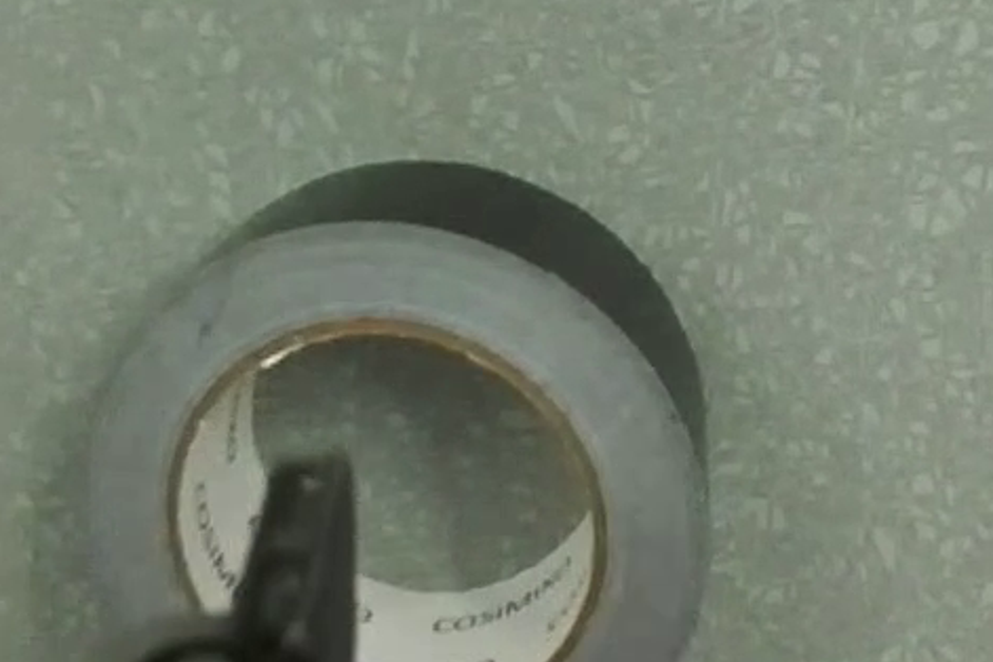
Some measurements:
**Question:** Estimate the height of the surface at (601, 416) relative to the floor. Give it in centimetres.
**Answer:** 5.3 centimetres

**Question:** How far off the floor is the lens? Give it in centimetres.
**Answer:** 30.2 centimetres

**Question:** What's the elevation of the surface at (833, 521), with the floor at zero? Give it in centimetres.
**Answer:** 0.0 centimetres

